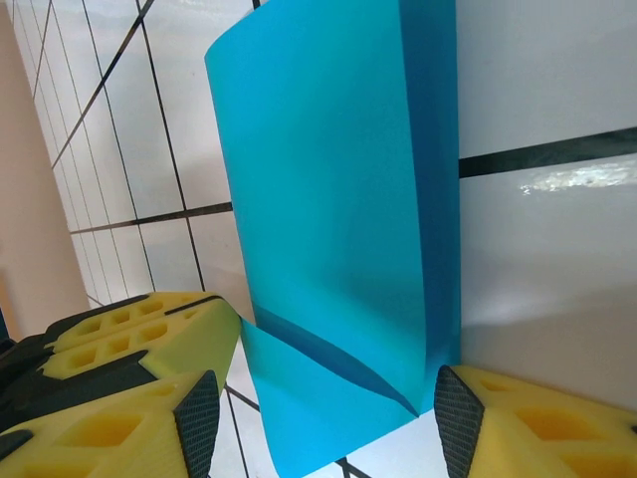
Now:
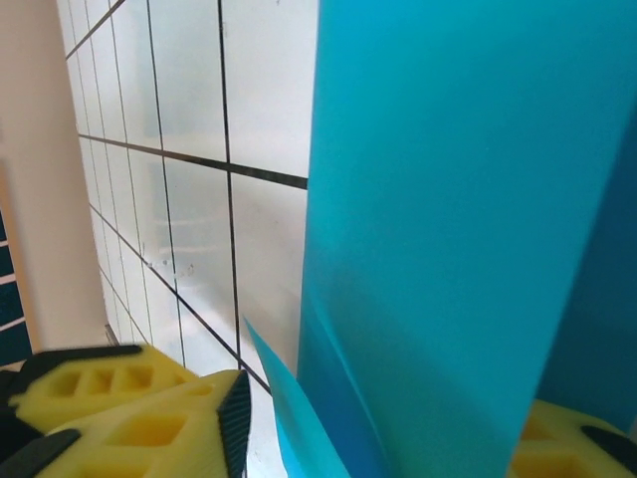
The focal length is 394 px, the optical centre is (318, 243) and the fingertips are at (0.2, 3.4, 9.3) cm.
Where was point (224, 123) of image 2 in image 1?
[176, 178]
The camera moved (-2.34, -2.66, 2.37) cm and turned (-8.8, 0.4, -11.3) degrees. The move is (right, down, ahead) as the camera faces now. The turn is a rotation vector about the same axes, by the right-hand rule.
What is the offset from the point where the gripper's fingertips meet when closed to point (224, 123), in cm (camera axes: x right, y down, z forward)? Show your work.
In image 1: (176, 178)
Lens distortion: small
With the camera's turn undone = (176, 178) rotated by (8.8, -0.4, 11.3) degrees = (189, 85)
Disparity in y = 85 - 123 = -38 px
Pixels from centre = 85 - 243 = -158 px
Depth = (focal length · move down - pixels from centre · move ahead) / disparity = (394 · (-2.66) - (-158) · 2.37) / (-38) = (-1048.04 - (-374.46)) / (-38) = -673.58 / (-38) = 17.7 cm
Right of the camera = (x - centre x) · depth / focal length = (224 - 318) · 17.7 / 394 = -4.2 cm
Down from the camera = (y - centre y) · depth / focal length = (123 - 243) · 17.7 / 394 = -5.4 cm
Offset = (right, down, depth) - fingertips = (-4.2, -5.4, 17.7) - (0.2, 3.4, 9.3) = (-4.4, -8.8, 8.4) cm
Would closing now pinch that exact spot? no
